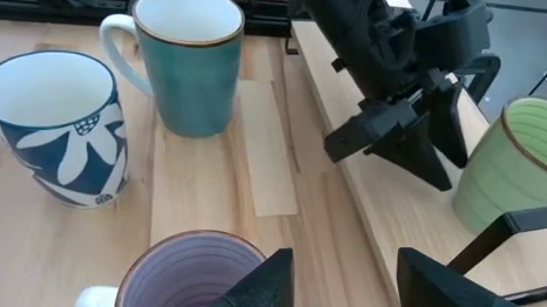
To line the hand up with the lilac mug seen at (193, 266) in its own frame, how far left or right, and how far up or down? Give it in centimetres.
It's 8.7 cm left and 6.9 cm down in the gripper's frame.
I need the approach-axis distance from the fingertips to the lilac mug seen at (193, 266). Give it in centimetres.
Approximately 11.2 cm.
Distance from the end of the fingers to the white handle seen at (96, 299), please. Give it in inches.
That's about 6.7 in.
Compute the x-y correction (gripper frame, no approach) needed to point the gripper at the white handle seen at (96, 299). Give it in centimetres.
Go 13.1 cm left and 7.1 cm down.
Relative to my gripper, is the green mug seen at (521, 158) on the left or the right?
The green mug seen at (521, 158)? right.
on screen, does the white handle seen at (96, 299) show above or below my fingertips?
The white handle seen at (96, 299) appears below the fingertips in the image.
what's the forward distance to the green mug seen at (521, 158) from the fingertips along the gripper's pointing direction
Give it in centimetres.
Around 16.6 cm to go.
